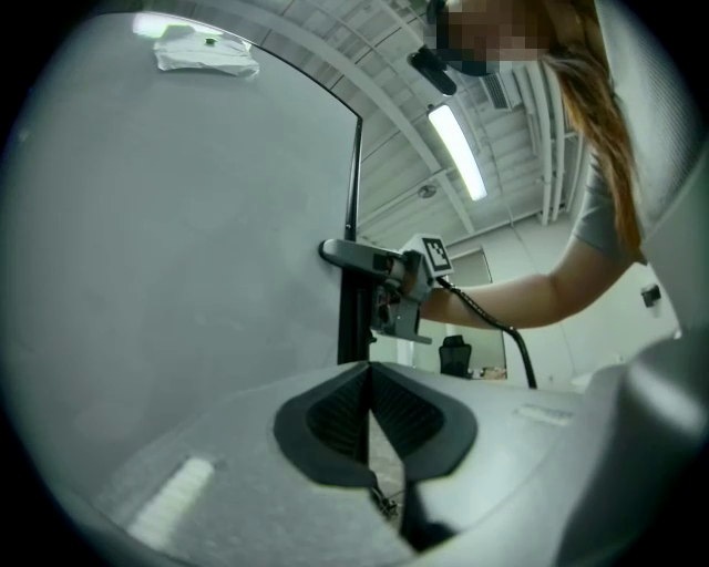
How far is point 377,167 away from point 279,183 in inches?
69.78

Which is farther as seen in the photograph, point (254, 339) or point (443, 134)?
point (443, 134)

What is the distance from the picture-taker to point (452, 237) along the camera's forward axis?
2.504 metres

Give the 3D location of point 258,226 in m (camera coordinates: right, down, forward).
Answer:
(-0.091, -0.049, 0.132)

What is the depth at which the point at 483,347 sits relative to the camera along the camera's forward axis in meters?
2.014

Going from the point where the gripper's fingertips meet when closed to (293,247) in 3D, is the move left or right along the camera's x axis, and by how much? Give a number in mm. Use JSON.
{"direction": "left", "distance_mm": 71}

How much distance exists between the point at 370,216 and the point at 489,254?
75.65 inches

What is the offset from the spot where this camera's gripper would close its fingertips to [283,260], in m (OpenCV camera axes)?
(-0.076, -0.071, 0.028)

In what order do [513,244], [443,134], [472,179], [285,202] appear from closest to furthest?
[285,202] < [443,134] < [472,179] < [513,244]

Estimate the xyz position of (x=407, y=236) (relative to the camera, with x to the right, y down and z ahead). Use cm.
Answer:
(78.2, -74.2, 268.3)

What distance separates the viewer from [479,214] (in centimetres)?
201.9

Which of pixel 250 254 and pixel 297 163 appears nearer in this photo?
pixel 250 254

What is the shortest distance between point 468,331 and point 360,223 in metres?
2.312

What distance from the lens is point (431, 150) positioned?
1214 mm

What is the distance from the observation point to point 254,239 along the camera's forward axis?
0.131 meters

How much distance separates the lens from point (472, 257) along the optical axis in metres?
2.480

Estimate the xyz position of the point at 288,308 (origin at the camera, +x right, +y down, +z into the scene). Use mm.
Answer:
(-60, 23, 134)

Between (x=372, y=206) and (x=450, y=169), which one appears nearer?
(x=450, y=169)

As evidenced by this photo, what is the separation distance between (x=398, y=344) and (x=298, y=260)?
301.5 cm

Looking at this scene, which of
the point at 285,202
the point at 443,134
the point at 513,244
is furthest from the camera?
the point at 513,244

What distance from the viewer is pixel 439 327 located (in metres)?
2.554

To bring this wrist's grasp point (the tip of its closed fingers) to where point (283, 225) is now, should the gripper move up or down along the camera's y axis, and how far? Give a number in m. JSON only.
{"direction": "up", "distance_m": 0.105}

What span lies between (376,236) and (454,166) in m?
1.625

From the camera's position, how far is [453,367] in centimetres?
182.2

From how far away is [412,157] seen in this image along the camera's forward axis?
139.4cm

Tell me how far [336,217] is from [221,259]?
0.134 meters

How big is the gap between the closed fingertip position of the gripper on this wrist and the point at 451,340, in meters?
2.385
